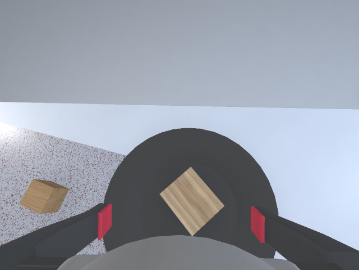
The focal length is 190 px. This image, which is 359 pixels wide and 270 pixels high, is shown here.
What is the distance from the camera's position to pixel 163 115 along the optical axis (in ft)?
1.078

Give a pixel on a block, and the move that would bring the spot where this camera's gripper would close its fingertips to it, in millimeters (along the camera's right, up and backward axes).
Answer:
(191, 201), offset (16, -29, -117)

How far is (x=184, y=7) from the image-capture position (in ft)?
4.375

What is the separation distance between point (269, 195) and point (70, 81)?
1.319m

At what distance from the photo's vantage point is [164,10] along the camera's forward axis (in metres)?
1.339

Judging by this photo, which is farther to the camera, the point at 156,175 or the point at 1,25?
the point at 1,25

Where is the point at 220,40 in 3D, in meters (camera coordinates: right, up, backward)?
(0.262, 0.601, -1.234)

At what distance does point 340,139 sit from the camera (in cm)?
29.6

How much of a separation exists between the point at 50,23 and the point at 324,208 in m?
1.806

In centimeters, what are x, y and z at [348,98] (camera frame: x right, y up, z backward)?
(92.9, 19.8, -106.2)

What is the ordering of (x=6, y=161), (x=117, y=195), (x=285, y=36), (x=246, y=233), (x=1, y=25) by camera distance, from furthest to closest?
1. (x=1, y=25)
2. (x=285, y=36)
3. (x=6, y=161)
4. (x=117, y=195)
5. (x=246, y=233)

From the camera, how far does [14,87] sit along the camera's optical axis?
1.236m

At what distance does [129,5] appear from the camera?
1.375m

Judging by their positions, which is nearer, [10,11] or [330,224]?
[330,224]

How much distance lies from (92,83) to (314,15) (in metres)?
1.471

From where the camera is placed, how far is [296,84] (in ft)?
3.635

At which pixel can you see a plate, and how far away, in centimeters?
(168,164), 29.8 centimeters

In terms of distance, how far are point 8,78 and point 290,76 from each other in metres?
1.760

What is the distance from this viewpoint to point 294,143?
0.299m
